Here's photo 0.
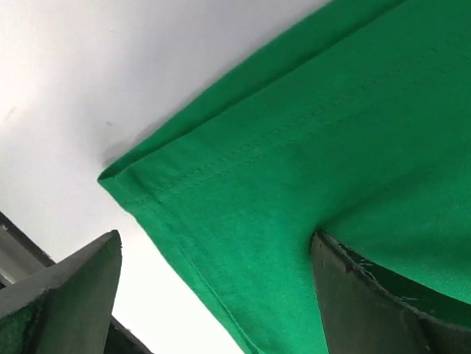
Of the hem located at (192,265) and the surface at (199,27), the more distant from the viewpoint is the hem located at (192,265).
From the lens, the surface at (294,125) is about 12.3 cm away.
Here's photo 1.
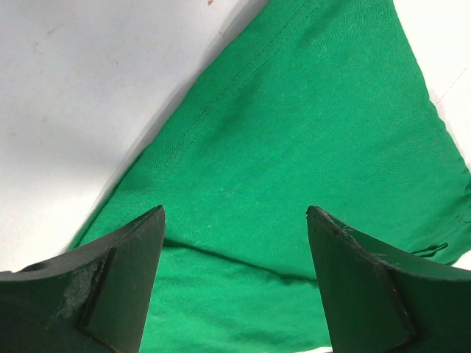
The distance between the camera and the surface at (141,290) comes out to 11.4 cm.
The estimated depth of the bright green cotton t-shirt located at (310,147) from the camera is 19.6 cm.
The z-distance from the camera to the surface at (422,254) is 41.9 cm.
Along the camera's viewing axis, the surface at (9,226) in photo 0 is 21.7 cm out.
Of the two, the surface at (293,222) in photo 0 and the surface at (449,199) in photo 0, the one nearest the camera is the surface at (449,199) in photo 0.
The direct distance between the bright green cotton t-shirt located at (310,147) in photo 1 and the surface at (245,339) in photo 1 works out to 24.6 cm.
